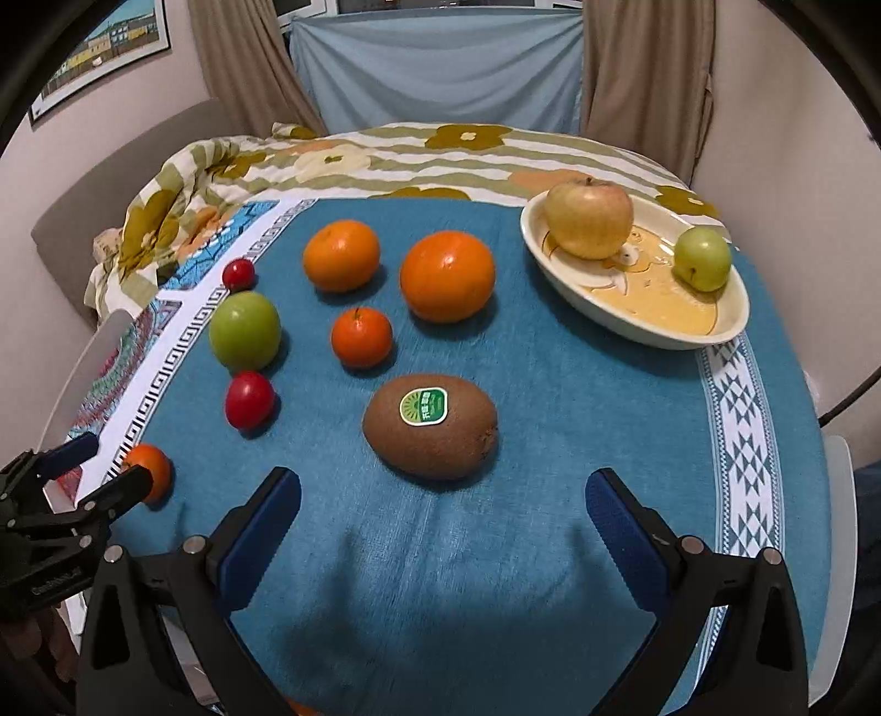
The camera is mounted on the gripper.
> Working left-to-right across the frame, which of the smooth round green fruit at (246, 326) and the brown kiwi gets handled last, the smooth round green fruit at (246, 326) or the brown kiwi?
The brown kiwi.
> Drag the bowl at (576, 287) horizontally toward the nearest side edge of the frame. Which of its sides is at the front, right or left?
Right.
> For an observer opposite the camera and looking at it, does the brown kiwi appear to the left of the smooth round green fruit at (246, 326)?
Yes.
